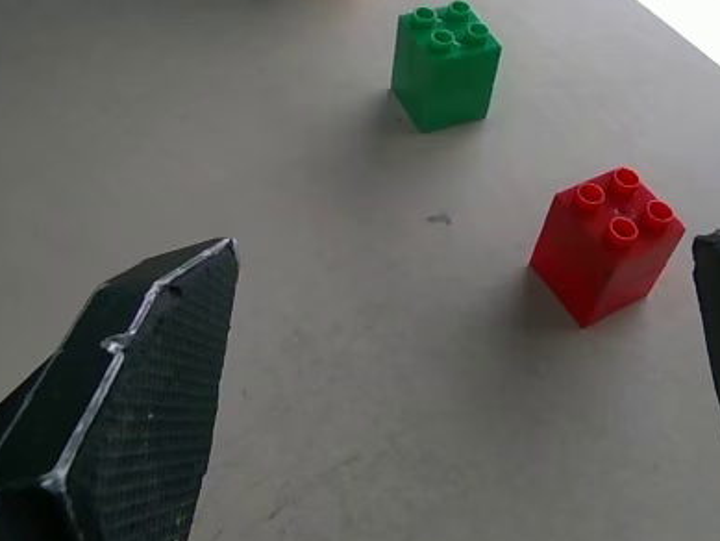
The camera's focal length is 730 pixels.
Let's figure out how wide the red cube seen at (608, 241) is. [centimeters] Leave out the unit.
4.6
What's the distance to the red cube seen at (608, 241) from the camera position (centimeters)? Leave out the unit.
21.4
